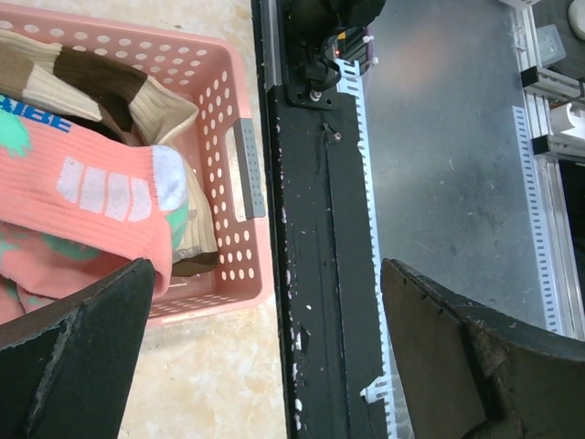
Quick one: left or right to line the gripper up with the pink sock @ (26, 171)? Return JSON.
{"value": "left"}

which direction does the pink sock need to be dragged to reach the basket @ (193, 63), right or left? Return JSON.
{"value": "right"}

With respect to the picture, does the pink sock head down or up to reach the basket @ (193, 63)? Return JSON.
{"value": "up"}

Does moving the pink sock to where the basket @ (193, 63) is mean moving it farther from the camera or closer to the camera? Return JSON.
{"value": "farther"}

